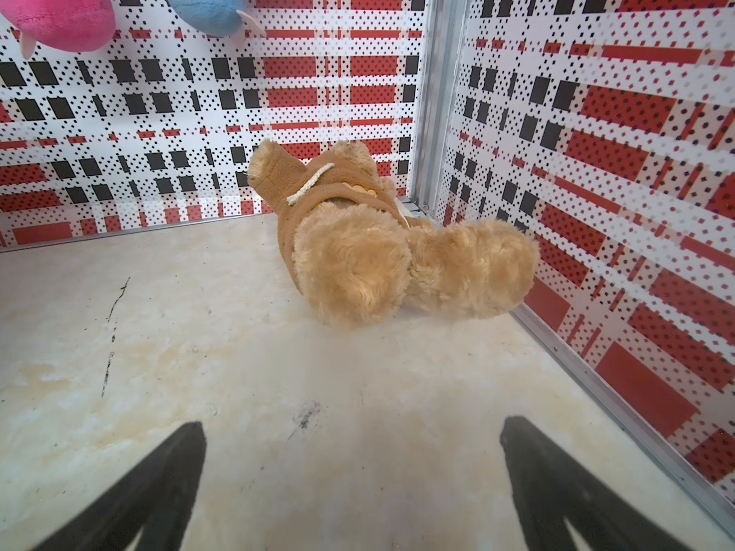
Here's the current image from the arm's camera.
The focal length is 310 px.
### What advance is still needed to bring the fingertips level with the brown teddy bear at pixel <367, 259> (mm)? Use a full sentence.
Measured along the approach axis, the fingertips are short of the brown teddy bear at pixel <367, 259> by 85 millimetres.

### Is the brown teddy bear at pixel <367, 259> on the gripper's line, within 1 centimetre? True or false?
False.

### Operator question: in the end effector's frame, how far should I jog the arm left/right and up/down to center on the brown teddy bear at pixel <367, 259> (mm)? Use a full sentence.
Aligning the claw with the brown teddy bear at pixel <367, 259> in the end effector's frame takes 8 millimetres to the right and 21 millimetres up.

